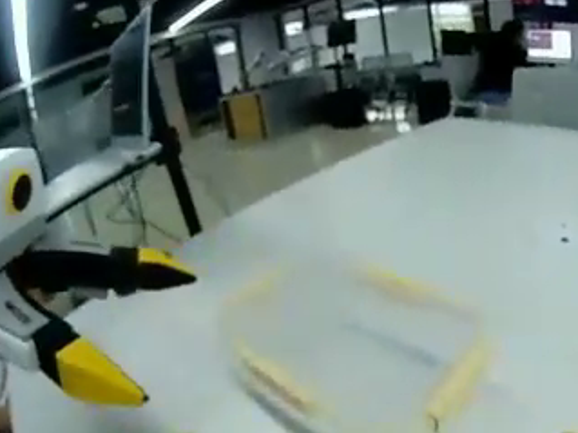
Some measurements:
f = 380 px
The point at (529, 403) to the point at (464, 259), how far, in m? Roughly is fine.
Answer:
0.20 metres
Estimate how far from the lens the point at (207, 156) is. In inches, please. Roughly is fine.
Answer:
Approximately 196 inches.
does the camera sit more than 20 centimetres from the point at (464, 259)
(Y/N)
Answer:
Y
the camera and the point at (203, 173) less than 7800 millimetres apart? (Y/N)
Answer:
Y
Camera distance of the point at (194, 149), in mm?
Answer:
Roughly 5655 millimetres.
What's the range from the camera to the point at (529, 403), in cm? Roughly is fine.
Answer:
20 centimetres or so.
